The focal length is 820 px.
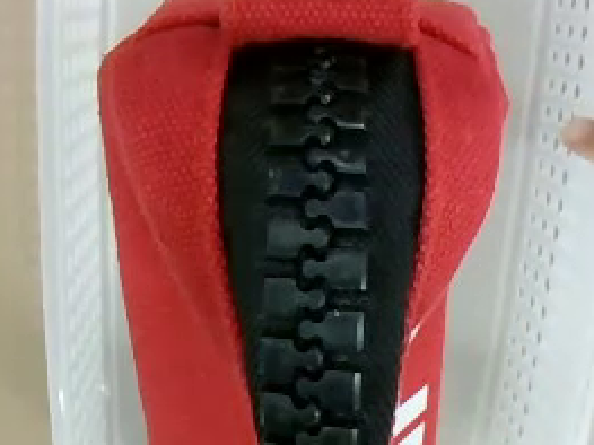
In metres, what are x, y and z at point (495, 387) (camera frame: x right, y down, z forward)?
(0.097, 0.079, 0.385)

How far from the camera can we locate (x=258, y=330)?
100mm

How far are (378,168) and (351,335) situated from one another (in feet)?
0.069

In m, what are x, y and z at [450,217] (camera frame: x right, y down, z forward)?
(0.021, -0.001, 0.109)

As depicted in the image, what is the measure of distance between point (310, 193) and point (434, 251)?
1.9 cm

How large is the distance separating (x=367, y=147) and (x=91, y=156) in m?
0.242

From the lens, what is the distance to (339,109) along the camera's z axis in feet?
0.344

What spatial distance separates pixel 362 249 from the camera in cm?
9.9

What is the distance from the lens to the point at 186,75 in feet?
0.360

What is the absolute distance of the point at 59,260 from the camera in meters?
0.281

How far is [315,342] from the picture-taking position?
0.324 feet

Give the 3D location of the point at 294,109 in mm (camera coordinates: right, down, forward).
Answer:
(0, -15, 105)

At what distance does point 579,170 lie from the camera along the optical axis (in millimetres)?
319

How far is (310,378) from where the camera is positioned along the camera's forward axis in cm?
9.9

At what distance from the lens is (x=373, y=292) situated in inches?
3.91

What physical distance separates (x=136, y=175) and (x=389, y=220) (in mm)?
35
